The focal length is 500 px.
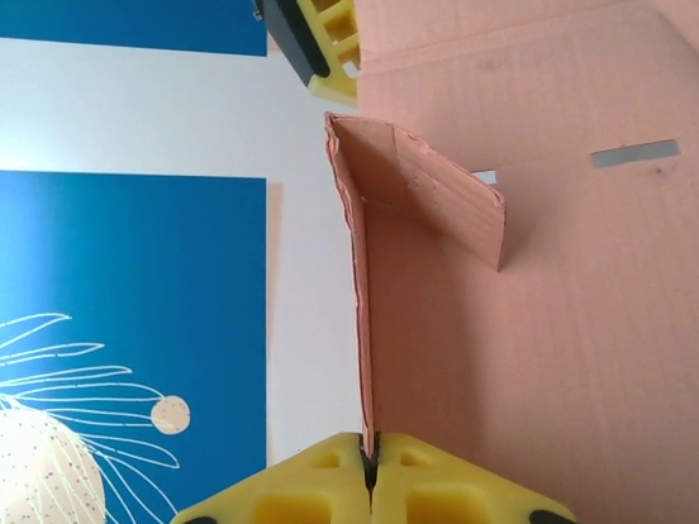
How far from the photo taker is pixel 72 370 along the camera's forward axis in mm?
463

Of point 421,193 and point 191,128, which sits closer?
point 421,193

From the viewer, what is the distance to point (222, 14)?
1.673 feet

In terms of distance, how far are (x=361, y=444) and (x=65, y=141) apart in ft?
1.646

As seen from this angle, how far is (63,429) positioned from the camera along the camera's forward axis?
0.457 metres

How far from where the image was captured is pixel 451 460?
7.8 cm

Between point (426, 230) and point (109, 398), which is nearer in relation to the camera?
point (426, 230)

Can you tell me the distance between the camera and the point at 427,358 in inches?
4.85

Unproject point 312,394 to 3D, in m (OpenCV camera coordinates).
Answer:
(-0.036, 0.130, 0.487)

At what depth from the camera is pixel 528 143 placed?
0.459ft

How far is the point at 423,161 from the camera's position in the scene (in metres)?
0.110

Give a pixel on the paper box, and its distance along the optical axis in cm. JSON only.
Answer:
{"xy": [595, 341], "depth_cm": 11.5}

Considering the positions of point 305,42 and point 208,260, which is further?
point 208,260

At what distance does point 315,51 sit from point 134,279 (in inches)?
14.74

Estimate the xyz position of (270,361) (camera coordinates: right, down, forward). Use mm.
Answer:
(-77, 97, 486)

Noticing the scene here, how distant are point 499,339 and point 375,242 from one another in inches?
1.61

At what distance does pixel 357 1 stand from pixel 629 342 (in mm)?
130

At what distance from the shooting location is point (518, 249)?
12.7 cm
